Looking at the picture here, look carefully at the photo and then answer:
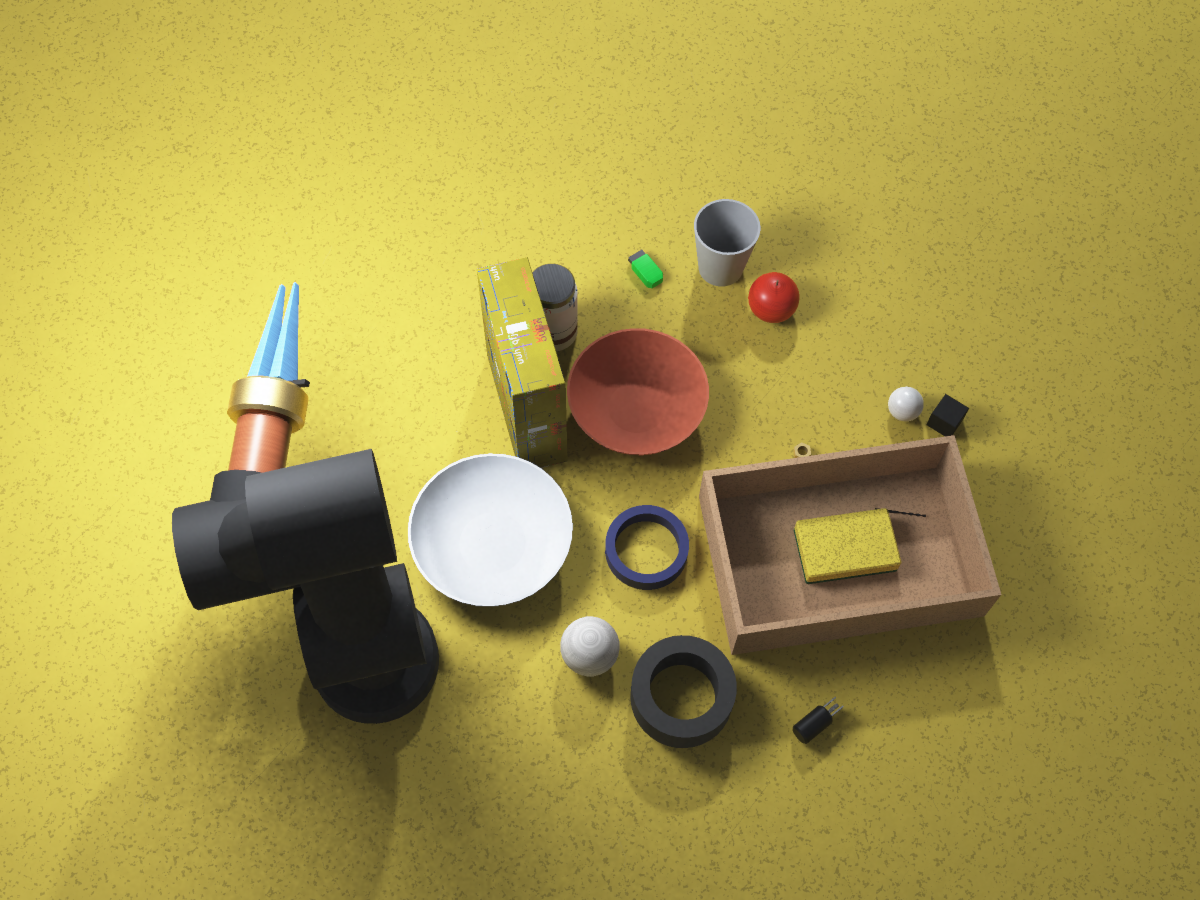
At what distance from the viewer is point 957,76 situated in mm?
2010

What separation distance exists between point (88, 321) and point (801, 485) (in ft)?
3.021

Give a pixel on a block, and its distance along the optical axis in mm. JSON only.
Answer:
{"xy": [947, 416], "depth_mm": 1744}

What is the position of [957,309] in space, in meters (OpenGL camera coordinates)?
(0.459, 0.181, -1.848)

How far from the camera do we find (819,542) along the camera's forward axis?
5.502ft

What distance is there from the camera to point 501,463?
5.591 feet

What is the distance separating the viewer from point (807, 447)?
1.750 m

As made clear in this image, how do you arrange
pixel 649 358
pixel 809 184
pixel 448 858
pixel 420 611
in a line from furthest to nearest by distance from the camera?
1. pixel 809 184
2. pixel 649 358
3. pixel 420 611
4. pixel 448 858

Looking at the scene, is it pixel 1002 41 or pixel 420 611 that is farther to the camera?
pixel 1002 41

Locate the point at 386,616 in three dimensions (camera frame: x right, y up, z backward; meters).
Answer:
(-0.218, -0.170, -1.466)

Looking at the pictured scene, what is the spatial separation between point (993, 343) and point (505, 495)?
2.135ft

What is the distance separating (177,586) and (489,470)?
0.387m

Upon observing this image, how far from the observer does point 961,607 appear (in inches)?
63.90

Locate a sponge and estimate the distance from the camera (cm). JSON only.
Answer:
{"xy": [847, 546], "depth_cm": 167.5}

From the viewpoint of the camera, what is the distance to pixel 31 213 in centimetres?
189.6

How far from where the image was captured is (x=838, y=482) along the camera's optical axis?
1739mm

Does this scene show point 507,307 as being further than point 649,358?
No

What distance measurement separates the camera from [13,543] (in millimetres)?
1697

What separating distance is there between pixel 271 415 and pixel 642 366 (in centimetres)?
48.8
